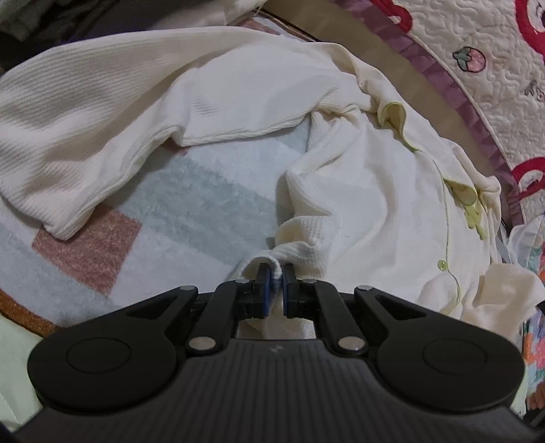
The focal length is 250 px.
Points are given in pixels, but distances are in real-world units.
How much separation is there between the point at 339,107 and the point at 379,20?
270 mm

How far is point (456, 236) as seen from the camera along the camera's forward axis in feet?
1.091

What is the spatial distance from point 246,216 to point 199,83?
0.481 feet

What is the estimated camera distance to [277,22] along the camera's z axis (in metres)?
0.388

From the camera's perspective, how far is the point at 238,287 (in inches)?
3.97

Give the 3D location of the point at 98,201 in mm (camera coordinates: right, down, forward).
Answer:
(-116, -6, 138)

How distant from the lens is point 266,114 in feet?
0.811

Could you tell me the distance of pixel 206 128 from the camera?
0.674 feet

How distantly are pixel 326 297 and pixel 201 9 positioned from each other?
0.294m

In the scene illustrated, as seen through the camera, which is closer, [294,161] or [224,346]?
[224,346]

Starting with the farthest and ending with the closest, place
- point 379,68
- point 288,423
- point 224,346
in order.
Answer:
point 379,68 > point 224,346 > point 288,423

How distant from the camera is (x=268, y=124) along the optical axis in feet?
0.785

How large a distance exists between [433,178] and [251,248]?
0.312m

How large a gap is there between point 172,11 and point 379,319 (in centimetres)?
26.3

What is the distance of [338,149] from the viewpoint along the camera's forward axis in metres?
0.260

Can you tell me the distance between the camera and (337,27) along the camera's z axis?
0.397m

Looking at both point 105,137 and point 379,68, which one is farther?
point 379,68

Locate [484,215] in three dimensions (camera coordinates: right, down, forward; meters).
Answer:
(0.471, 0.012, 0.426)

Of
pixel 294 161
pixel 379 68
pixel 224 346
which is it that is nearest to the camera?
pixel 224 346

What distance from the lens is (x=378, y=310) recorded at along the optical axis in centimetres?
7.5

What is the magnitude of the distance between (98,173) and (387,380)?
193mm

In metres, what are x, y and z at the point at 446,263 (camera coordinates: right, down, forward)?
(0.229, 0.072, 0.279)

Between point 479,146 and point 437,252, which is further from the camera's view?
point 479,146
